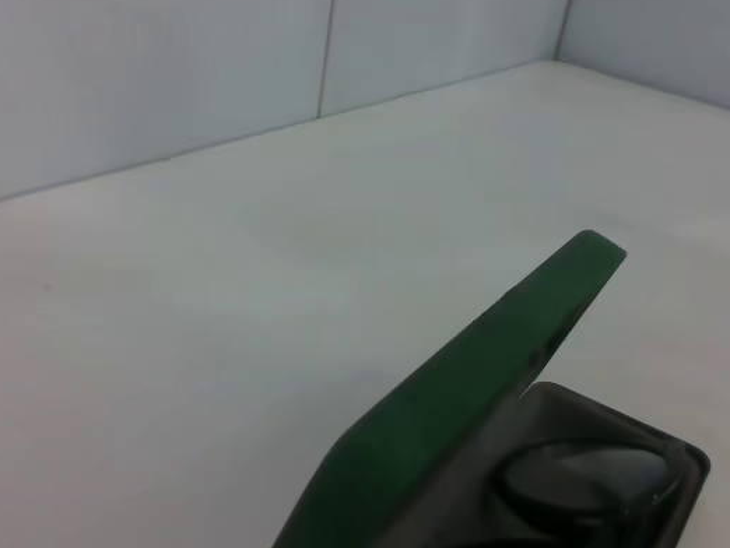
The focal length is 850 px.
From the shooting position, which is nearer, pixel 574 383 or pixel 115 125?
pixel 574 383

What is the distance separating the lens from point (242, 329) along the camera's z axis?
0.34 metres

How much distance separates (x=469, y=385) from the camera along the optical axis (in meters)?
0.19

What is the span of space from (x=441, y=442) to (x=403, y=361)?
167 millimetres

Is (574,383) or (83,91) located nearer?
(574,383)

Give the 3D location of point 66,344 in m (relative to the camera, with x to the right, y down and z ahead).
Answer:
(-0.112, 0.026, 0.317)

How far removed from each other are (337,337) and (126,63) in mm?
188

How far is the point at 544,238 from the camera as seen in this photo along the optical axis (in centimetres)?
47.2

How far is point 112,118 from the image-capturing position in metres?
0.44

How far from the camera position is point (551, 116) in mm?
686

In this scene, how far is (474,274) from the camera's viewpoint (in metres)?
0.42

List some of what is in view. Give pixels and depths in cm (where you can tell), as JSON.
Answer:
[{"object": "raised lid", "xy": [463, 397], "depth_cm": 18.9}, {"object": "glasses", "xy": [581, 477]}]

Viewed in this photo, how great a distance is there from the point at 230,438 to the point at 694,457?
0.16 m

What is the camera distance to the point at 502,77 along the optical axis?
769 millimetres

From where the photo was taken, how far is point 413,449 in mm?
171

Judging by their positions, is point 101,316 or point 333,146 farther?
point 333,146

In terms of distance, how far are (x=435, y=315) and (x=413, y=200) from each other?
0.13m

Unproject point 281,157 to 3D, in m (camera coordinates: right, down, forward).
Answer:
(-0.051, -0.071, 0.516)
